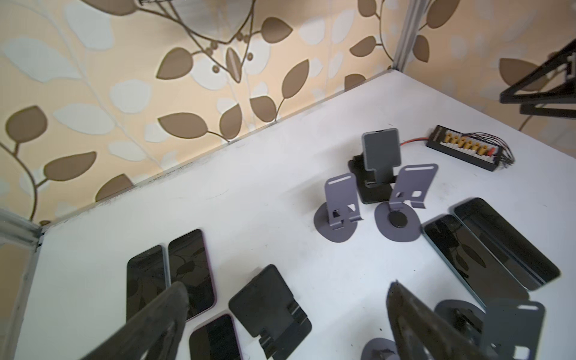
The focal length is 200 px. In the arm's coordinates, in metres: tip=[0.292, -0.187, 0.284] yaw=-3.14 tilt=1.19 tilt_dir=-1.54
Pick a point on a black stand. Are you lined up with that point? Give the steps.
Black stand: at (268, 299)
Spot straight below the gripper: (301, 342)
Error right in the image ≈ -0.039 m
Error up in the image ≈ 0.035 m
Image right, in the arm's axes = (cos(yaw), sin(yaw)) = (cos(-3.14), sin(-3.14)) = (-1.000, -0.002)
Image up, in the arm's axes = (-sin(yaw), cos(yaw)) = (0.002, -1.000)
Move = error right · image right + error up · image up = -0.039 · (-1.000, -0.002) + 0.035 · (0.002, -1.000) = (0.039, -0.035) m
New position = tip + move = (0.292, -0.187) + (0.039, -0.035) = (0.331, -0.222) m
Length of the move = √(0.039² + (-0.035)²) = 0.052 m
Lined up (within 0.02 m)? 0.052 ≥ 0.02, so no
